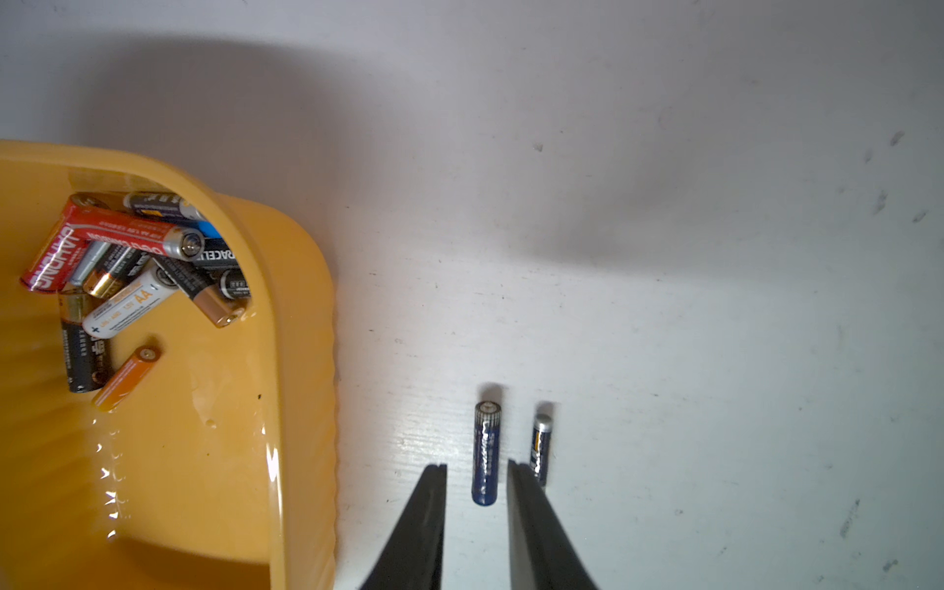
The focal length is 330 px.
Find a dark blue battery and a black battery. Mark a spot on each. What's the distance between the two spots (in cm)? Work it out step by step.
Dark blue battery: pixel (486, 408), depth ≈ 16.2 cm
Black battery: pixel (86, 351), depth ≈ 16.9 cm
Gap across the image ≈ 20.6 cm
Depth gap = 16.9 - 16.2 = 0.7 cm
Total distance = √(gap across the image² + depth gap²) = √(20.6² + 0.7²) = 20.6 cm
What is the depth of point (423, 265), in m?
0.161
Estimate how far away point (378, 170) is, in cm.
15.5
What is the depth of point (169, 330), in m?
0.174
